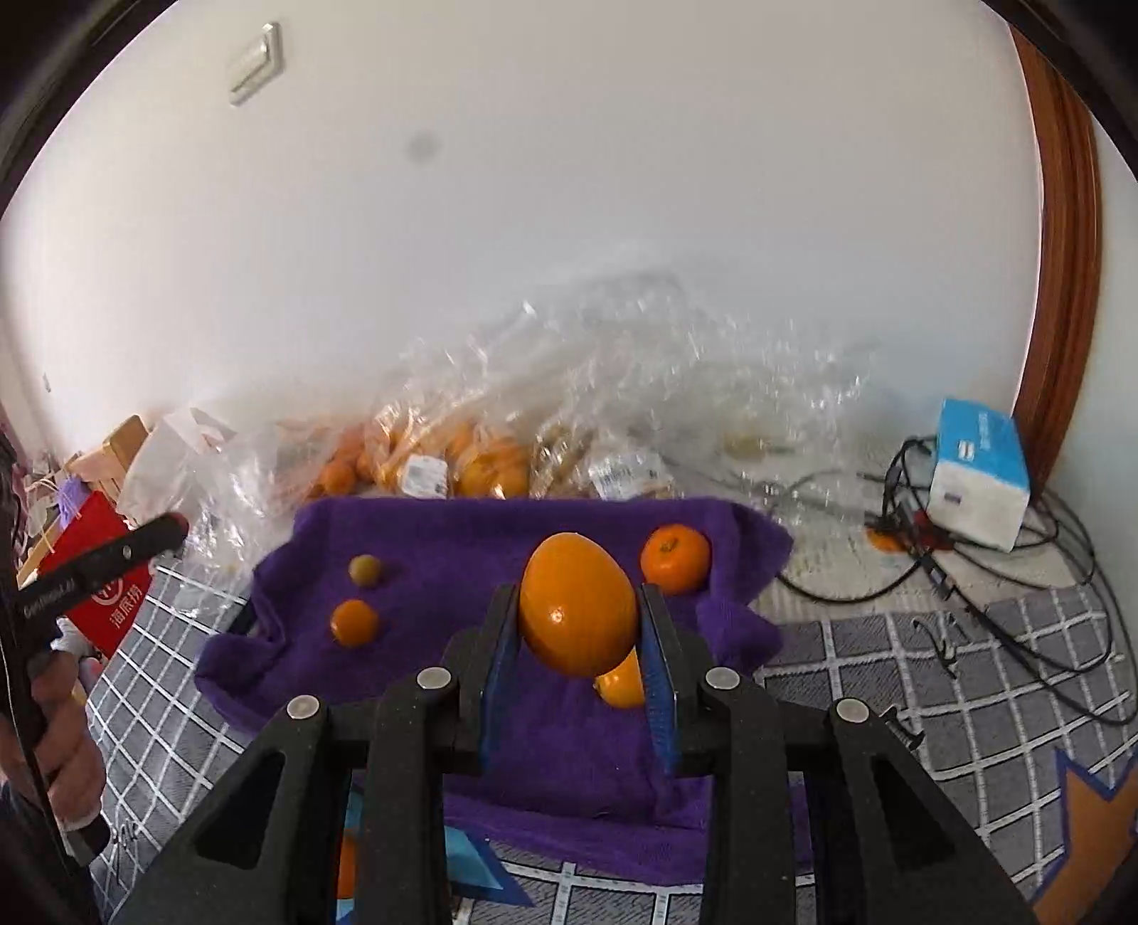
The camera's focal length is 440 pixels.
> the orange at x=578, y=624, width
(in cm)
3
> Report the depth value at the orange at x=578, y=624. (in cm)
10
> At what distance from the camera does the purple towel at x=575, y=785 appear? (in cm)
17
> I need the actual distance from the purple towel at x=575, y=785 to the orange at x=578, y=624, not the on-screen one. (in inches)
5
